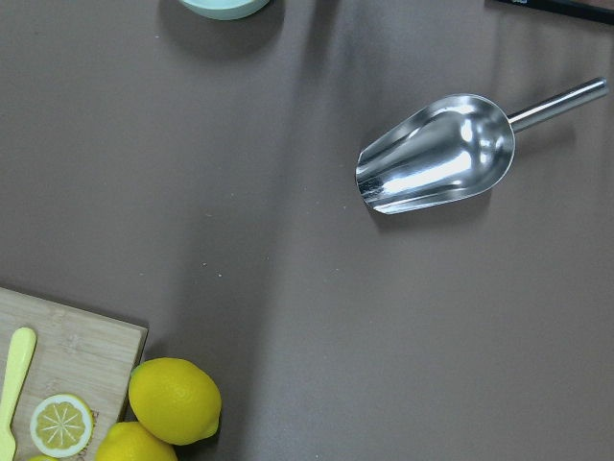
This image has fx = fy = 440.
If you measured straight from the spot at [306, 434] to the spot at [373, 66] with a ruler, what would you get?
About 37.7 centimeters.

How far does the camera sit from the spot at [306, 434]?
Its depth is about 43.0 centimeters.

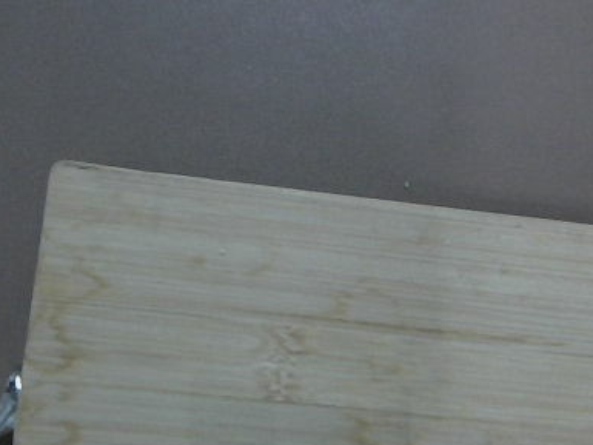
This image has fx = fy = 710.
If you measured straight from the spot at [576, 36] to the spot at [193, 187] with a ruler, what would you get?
About 14.8 centimeters.

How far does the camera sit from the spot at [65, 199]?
Its depth is about 20.6 centimeters.

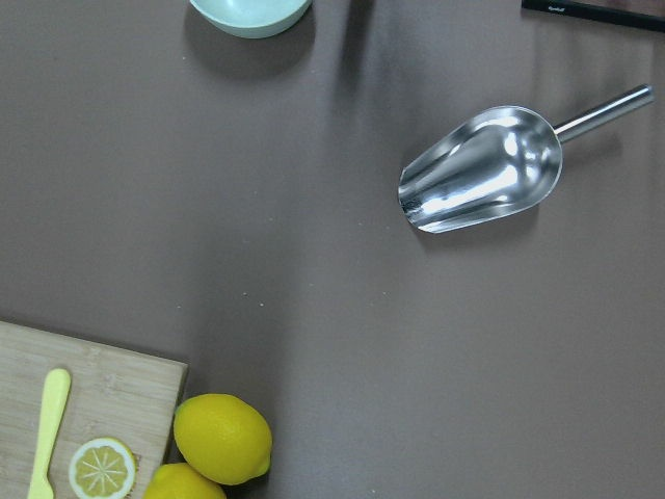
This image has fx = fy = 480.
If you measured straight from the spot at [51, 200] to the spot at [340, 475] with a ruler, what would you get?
About 38.5 centimeters.

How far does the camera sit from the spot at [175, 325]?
Its depth is about 45.8 centimeters.

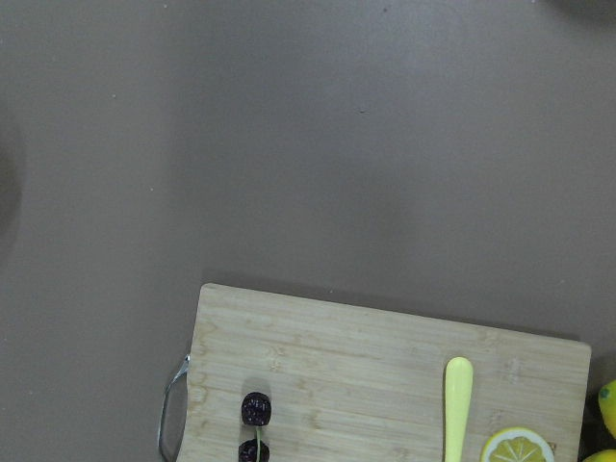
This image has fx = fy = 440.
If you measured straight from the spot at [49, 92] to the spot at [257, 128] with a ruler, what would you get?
About 19.3 centimeters.

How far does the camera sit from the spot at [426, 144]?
Its depth is about 39.4 centimeters.

